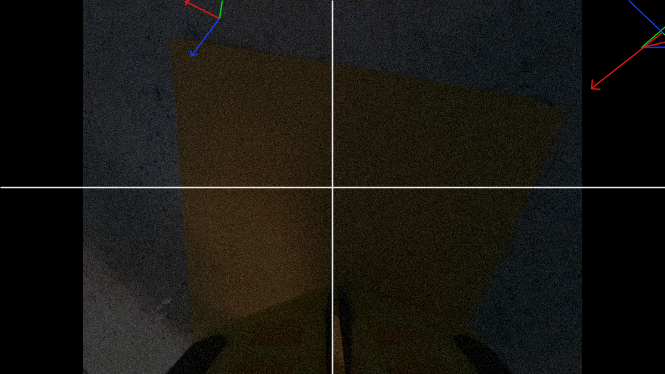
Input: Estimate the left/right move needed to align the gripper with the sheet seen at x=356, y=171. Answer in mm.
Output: right: 4
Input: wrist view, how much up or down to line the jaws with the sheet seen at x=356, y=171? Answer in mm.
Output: up: 43
